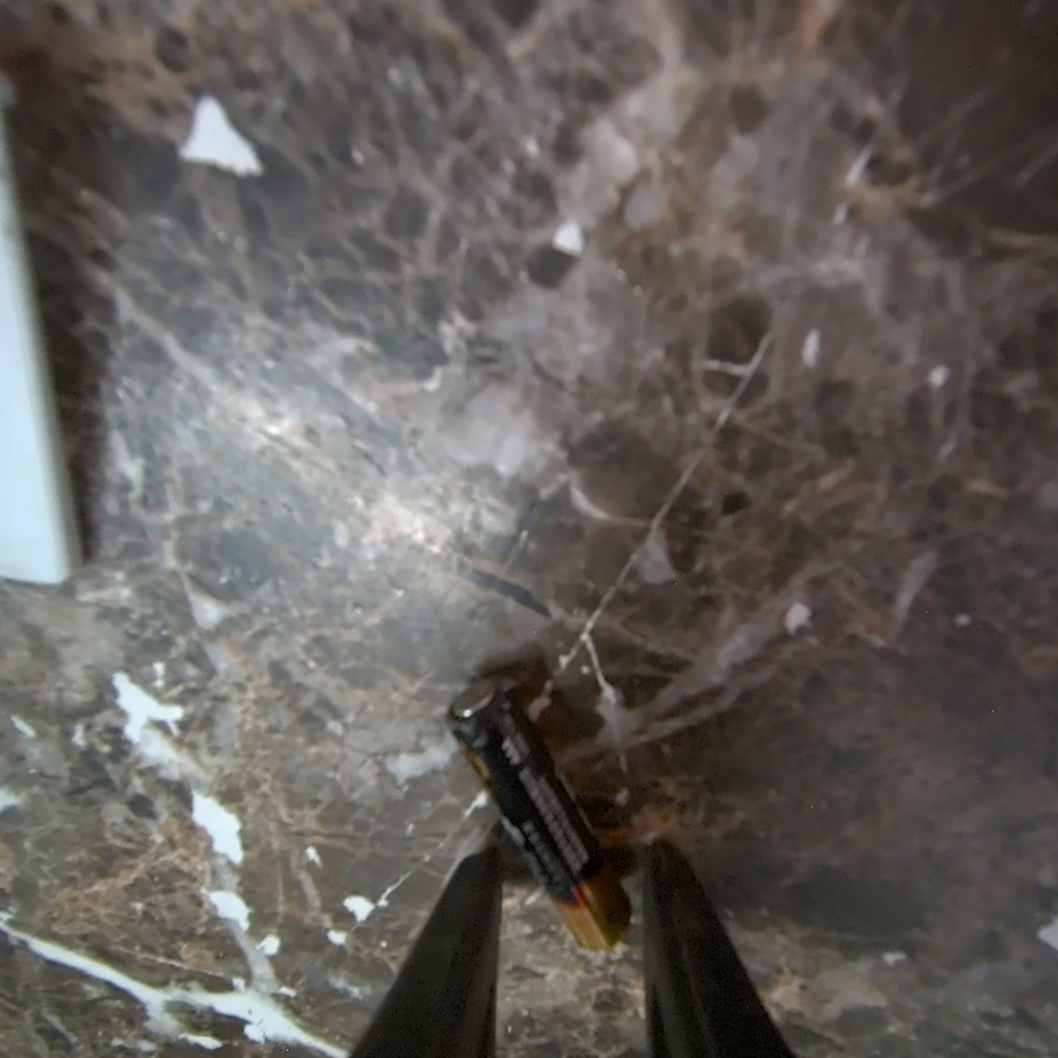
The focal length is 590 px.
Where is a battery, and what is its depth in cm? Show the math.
Pixel: (547, 828)
Endpoints: (488, 676), (591, 948)
Span in the image = √((591 − 488)² + (948 − 676)²) = 291 px
True span ≈ 4.4 cm
Distance from the camera = focal length × true span / span in the image = 590 × 4.4 / 291 = 8.9 cm
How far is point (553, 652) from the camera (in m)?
0.08
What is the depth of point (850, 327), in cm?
6.2
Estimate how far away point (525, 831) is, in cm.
8.2
